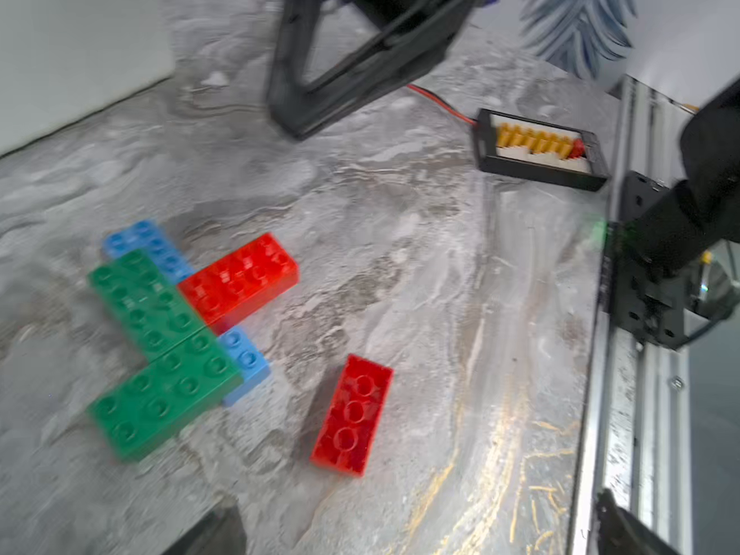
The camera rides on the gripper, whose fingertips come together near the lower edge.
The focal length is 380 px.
depth of the blue brick near x=253, y=366 ... 23 cm
sideways offset of the blue brick near x=253, y=366 from fingertips ... 10 cm to the left
the green brick near x=159, y=401 L/R of the gripper ... left
forward distance from the fingertips along the tool axis to the green brick near x=159, y=401 ... 9 cm
